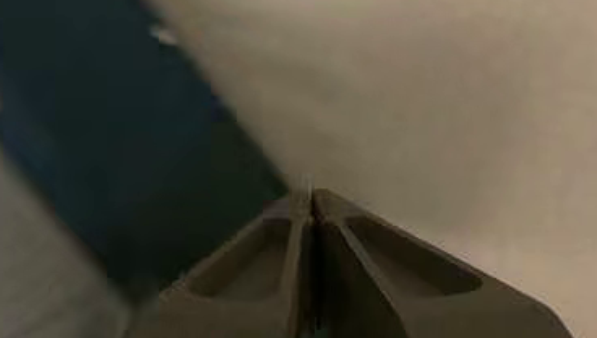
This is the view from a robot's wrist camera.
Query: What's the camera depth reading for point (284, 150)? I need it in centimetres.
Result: 18
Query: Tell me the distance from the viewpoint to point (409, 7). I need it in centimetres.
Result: 16
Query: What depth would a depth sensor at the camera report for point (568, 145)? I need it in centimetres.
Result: 17
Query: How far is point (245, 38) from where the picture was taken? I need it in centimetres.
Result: 17
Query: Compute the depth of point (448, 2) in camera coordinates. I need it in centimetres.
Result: 16
